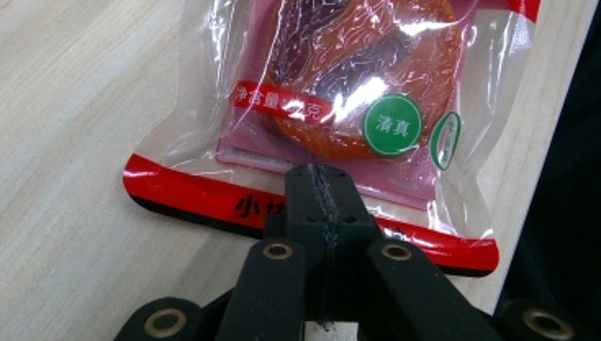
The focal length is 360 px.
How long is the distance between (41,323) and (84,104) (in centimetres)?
6.6

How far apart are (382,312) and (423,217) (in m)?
0.058

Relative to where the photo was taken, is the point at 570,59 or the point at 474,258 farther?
the point at 570,59

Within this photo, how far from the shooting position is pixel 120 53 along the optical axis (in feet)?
0.381

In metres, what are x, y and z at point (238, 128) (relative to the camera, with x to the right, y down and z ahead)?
(-0.019, -0.013, 0.106)

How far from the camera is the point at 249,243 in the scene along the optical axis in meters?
0.104

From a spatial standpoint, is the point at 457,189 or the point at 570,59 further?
the point at 570,59

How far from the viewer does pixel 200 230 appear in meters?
0.107

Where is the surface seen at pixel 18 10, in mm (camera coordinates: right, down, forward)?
(-94, -53, 113)

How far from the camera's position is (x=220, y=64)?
12.2 cm

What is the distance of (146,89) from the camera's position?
115 mm

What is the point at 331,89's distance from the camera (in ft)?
0.339

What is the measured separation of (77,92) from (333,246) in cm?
9.5

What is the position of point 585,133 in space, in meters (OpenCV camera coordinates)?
(0.187, -0.024, 0.242)

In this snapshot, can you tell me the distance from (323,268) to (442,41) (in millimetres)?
78

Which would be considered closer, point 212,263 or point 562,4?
point 212,263

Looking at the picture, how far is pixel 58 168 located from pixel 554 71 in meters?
0.189

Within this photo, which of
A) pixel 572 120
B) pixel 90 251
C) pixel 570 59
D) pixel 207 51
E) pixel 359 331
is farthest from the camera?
pixel 572 120

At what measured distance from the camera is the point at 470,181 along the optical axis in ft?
0.426

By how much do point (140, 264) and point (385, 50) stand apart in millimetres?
96

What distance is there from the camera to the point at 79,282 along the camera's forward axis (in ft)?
0.317

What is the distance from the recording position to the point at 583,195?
0.741 feet

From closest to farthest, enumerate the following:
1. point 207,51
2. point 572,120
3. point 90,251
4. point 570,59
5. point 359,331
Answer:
point 359,331 < point 90,251 < point 207,51 < point 570,59 < point 572,120
